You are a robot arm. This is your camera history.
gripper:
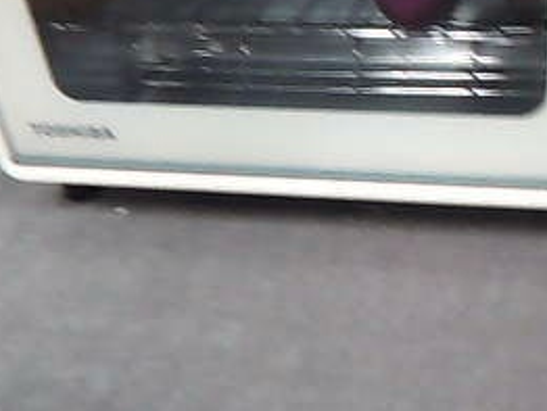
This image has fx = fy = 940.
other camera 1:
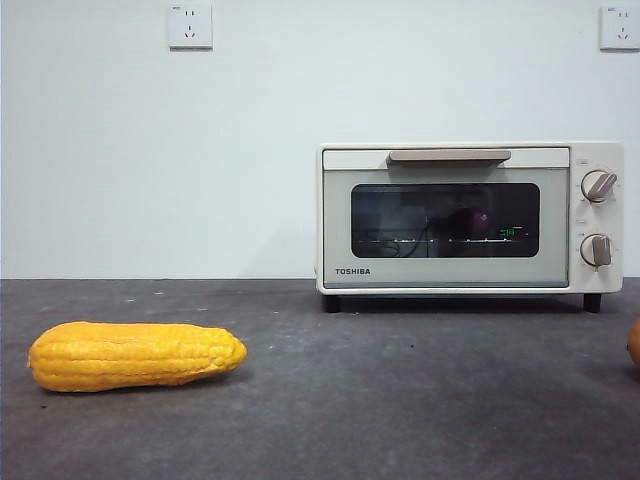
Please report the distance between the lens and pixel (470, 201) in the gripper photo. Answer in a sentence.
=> Pixel (470, 201) in the gripper photo sits 41.2 cm from the camera.
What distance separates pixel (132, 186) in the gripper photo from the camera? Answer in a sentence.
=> Pixel (132, 186) in the gripper photo appears at a camera distance of 46.5 cm.
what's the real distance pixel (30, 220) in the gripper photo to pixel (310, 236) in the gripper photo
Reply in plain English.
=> Straight-line distance, pixel (30, 220) in the gripper photo to pixel (310, 236) in the gripper photo: 14.5 cm.
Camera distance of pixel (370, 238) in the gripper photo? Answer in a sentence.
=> From where the picture was taken, pixel (370, 238) in the gripper photo is about 44.4 cm away.
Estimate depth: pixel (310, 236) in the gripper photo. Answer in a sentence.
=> Seen from the camera, pixel (310, 236) in the gripper photo lies at a depth of 45.3 cm.
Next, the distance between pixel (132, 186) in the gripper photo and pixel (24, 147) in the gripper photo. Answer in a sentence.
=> The estimated distance from pixel (24, 147) in the gripper photo to pixel (132, 186) in the gripper photo is 5.4 cm.
